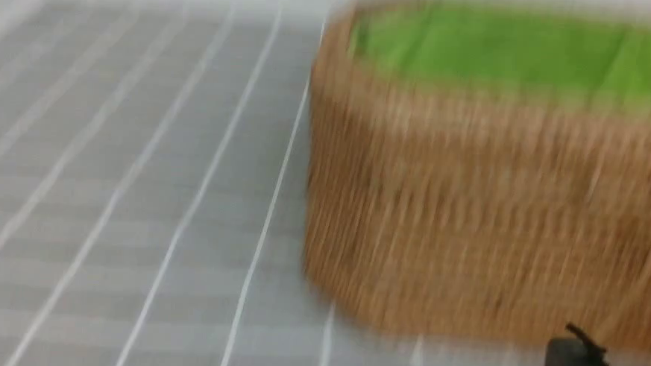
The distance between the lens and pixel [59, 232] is 37.6cm.
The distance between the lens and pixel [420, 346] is 31.7cm.
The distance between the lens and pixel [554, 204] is 30.4cm.
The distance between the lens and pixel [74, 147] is 44.4cm.
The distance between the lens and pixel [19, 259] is 35.8cm.
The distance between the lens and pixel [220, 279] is 35.1cm.
